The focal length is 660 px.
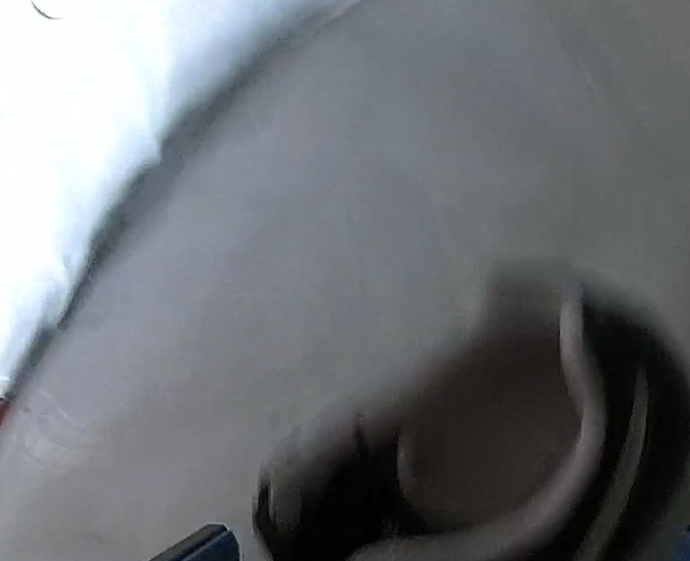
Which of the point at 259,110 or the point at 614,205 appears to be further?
the point at 259,110

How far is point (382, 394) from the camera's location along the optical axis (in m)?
0.29

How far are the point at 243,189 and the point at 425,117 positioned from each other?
6.25 inches

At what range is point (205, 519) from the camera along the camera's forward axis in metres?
0.34

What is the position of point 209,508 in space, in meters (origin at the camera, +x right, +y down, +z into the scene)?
(-0.076, 0.121, 0.343)

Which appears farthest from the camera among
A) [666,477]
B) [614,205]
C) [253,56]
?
[253,56]

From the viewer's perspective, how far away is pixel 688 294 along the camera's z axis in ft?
0.69

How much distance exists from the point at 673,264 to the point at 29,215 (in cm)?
49.8

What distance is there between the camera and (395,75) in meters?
0.40

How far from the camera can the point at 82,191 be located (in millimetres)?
554

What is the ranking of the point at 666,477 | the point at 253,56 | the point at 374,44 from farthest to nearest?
the point at 253,56 > the point at 374,44 > the point at 666,477

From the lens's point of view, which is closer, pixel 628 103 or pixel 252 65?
pixel 628 103

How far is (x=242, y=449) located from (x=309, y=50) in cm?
30.8

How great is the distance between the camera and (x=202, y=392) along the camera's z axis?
0.39 m

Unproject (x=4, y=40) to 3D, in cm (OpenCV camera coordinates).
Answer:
(-26.4, -18.7, 43.9)

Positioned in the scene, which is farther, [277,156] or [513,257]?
[277,156]

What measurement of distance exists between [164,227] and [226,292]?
146 millimetres

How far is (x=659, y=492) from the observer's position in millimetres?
187

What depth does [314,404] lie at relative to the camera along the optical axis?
318mm

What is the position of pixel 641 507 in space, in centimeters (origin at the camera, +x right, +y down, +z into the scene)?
(9.4, 7.2, 18.9)

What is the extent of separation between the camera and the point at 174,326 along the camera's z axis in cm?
45.1

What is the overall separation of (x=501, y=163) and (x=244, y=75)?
1.068 feet

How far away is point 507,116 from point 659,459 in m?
0.18
